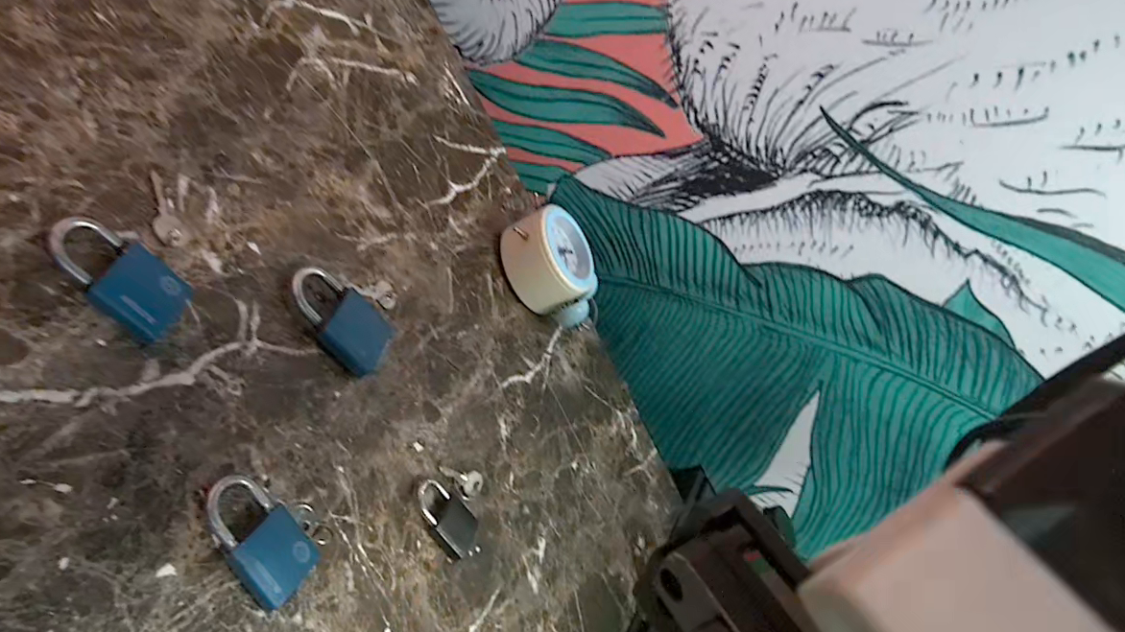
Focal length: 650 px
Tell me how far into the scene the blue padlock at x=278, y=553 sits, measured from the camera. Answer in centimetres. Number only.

32.2

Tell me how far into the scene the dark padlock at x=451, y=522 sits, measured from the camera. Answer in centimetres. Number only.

42.7

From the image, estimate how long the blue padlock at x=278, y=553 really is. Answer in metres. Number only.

0.064

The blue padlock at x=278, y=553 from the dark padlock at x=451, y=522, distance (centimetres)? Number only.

13.1

